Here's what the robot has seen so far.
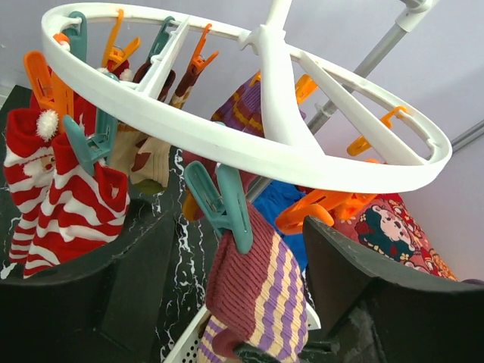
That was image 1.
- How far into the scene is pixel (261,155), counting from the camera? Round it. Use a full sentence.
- Measured from the camera, pixel (261,155) is 12 cm away.
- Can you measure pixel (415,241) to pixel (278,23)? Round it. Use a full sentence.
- A straight line from pixel (415,241) to pixel (278,23) would be 75 cm long.
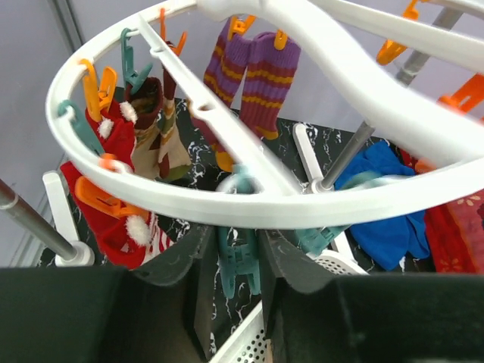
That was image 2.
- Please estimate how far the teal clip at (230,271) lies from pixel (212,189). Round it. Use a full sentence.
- Between the teal clip at (230,271) and pixel (212,189), the distance is 51 cm.
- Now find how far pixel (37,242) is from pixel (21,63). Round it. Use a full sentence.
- A straight line from pixel (21,63) to pixel (37,242) would be 31 cm long.
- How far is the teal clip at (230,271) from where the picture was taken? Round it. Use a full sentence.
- From where the picture was taken, the teal clip at (230,271) is about 15 cm away.
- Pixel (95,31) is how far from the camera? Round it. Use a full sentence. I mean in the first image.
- Relative to the camera, pixel (95,31) sits at a depth of 57 cm.
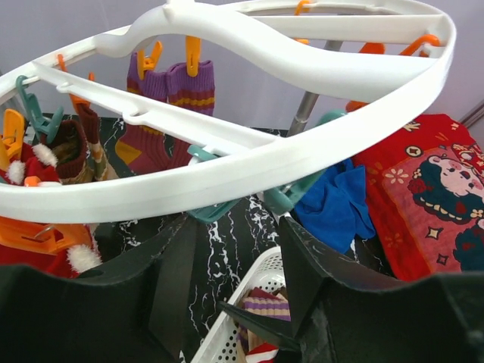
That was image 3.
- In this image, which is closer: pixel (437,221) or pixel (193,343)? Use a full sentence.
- Between pixel (437,221) and pixel (193,343), the one that comes first in depth is pixel (193,343).
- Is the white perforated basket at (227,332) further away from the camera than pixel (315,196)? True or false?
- False
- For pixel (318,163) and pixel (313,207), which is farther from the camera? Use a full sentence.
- As for pixel (318,163) and pixel (313,207), the farther away is pixel (313,207).
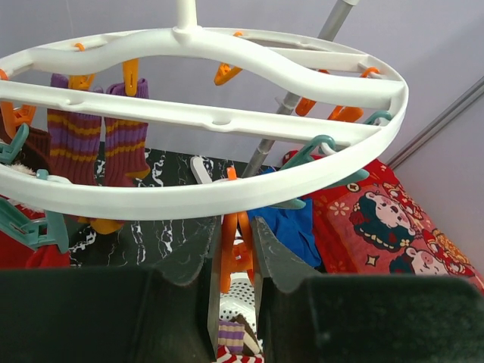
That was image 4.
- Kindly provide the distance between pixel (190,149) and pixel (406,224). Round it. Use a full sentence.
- The vector from pixel (190,149) to pixel (406,224) has a length of 58 cm.
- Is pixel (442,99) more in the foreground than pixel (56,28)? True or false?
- False
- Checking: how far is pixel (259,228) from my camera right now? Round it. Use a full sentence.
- The distance between the lens and pixel (259,228) is 12 cm.
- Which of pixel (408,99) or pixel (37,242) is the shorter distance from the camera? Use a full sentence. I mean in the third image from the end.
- Of the two, pixel (408,99) and pixel (37,242), the one nearest the camera is pixel (408,99).
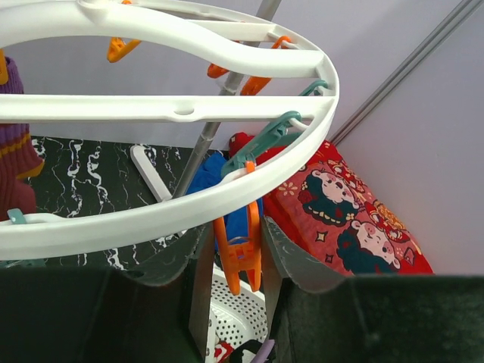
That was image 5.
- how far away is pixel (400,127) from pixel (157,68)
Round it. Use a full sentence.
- A string stretched from pixel (157,68) to pixel (400,127) would measure 71 cm.
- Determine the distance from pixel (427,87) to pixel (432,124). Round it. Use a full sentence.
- The real-world distance between pixel (427,87) and pixel (432,124) is approximately 11 cm.
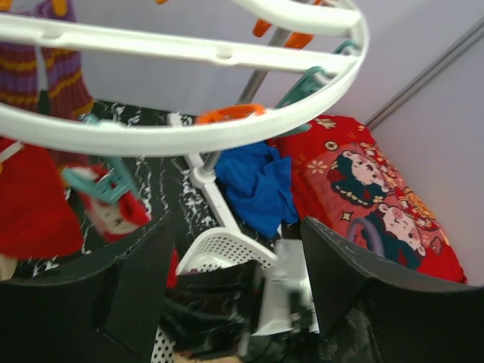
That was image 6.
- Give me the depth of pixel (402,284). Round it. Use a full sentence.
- The estimated depth of pixel (402,284) from the camera is 7 cm.
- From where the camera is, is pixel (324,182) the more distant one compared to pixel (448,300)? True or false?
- True
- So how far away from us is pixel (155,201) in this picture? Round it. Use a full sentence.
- The depth of pixel (155,201) is 63 cm.
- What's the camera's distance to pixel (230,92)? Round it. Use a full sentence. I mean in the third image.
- The camera sees pixel (230,92) at a depth of 71 cm.
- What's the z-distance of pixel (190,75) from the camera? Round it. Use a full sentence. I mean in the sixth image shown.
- From the lens, pixel (190,75) is about 71 cm away.
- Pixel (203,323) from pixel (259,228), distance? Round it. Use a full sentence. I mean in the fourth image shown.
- Measured in 3D, the distance from pixel (203,323) to pixel (259,228) is 6 cm.
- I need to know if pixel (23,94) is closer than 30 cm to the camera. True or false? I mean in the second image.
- False
